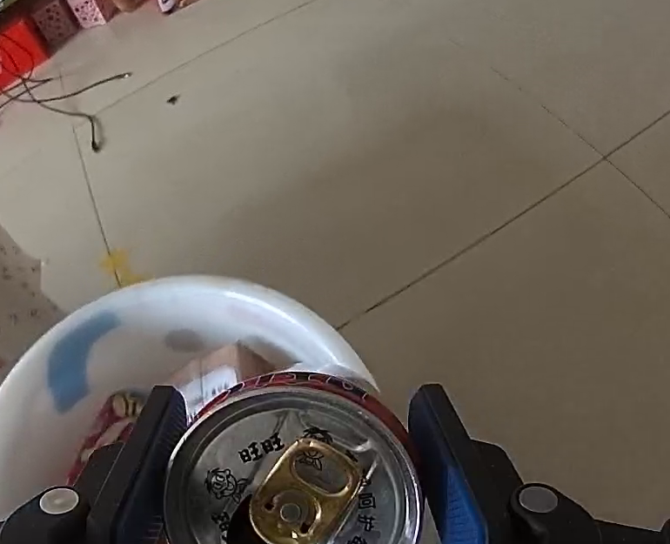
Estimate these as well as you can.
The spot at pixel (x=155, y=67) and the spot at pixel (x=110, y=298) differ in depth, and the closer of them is the spot at pixel (x=110, y=298).
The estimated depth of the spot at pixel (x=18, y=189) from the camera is 78 cm.
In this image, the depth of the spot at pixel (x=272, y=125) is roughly 74 cm.
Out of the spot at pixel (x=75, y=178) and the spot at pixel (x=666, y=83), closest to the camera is the spot at pixel (x=666, y=83).
